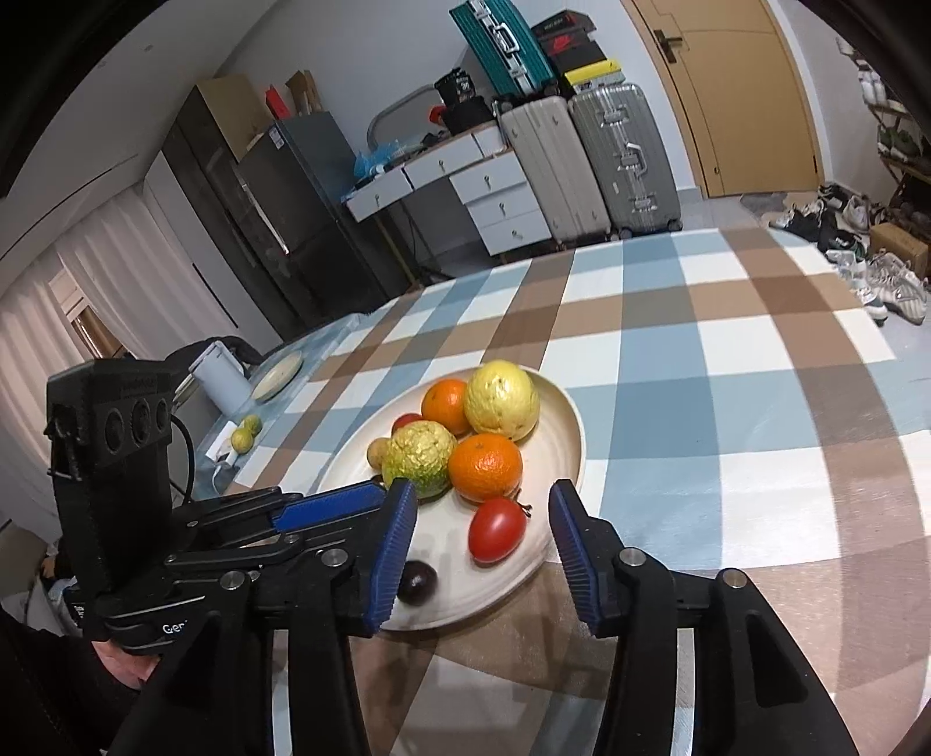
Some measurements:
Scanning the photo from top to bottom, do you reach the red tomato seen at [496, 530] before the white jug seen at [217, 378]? no
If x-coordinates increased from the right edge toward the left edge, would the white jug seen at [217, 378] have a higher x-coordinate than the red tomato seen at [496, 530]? yes
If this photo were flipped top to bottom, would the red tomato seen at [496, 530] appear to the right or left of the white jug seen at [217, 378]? right
